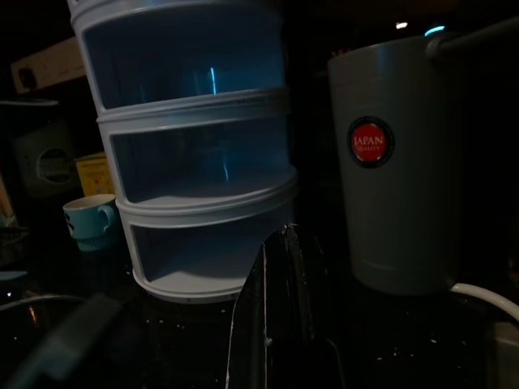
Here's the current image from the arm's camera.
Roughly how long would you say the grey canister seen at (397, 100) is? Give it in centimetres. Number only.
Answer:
23.7
